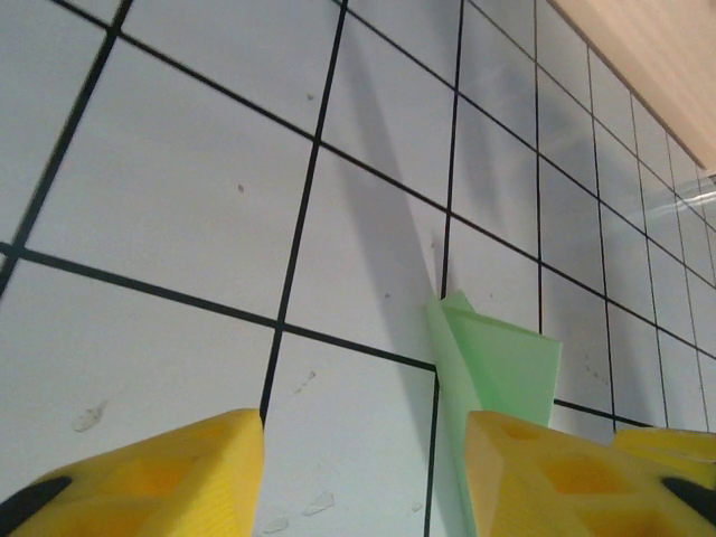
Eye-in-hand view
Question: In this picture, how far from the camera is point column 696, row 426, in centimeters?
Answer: 44.2 centimeters

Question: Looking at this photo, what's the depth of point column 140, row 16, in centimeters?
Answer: 19.0 centimeters

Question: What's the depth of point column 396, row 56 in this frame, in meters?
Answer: 0.287 meters

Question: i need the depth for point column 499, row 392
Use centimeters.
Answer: 24.4 centimeters

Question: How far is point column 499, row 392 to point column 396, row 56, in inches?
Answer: 8.6 inches

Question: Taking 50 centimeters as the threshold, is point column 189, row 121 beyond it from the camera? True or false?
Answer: false

